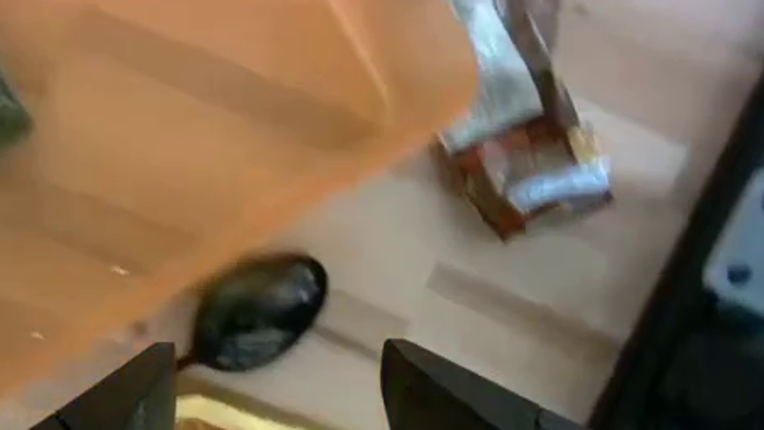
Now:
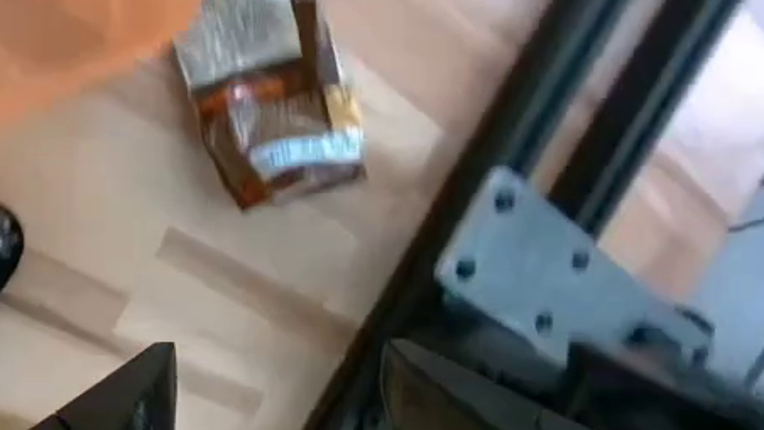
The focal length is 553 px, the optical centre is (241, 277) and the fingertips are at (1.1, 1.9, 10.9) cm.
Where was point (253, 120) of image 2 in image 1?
[505, 168]
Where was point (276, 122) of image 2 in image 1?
[525, 166]
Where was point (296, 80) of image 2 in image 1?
[540, 130]
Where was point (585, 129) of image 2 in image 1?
out of view
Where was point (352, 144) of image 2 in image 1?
[599, 173]
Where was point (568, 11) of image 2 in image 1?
out of view
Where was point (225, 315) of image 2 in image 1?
[490, 333]
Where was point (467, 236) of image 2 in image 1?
[733, 243]
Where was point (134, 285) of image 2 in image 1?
[412, 312]
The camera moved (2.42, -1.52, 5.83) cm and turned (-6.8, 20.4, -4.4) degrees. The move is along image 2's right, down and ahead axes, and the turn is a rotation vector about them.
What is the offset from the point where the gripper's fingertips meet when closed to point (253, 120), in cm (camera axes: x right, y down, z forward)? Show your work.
Match in image 1: (505, 168)
Lens distortion: too large to triangulate
Estimated depth ≈ 17.6 cm
Right of the camera = (x − centre x) × depth / focal length = (253 − 241) × 17.6 / 553 = 0.4 cm
Down from the camera = (y − centre y) × depth / focal length = (120 − 277) × 17.6 / 553 = -5.0 cm
From the fingertips = (right, down, depth) − fingertips = (0.4, -5.0, 17.6) − (1.1, 1.9, 10.9) = (-0.7, -6.9, 6.7) cm
Between the fingers? no
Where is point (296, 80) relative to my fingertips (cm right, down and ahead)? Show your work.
Match in image 1: (540, 130)
Lens distortion: small, but the parallax is too slight for a reliable depth
Estimated depth ≈ 17.5 cm
Right of the camera = (x − centre x) × depth / focal length = (296 − 241) × 17.5 / 553 = 1.7 cm
Down from the camera = (y − centre y) × depth / focal length = (80 − 277) × 17.5 / 553 = -6.2 cm
From the fingertips = (right, down, depth) − fingertips = (1.7, -6.2, 17.5) − (1.1, 1.9, 10.9) = (0.6, -8.1, 6.6) cm
Between the fingers? no
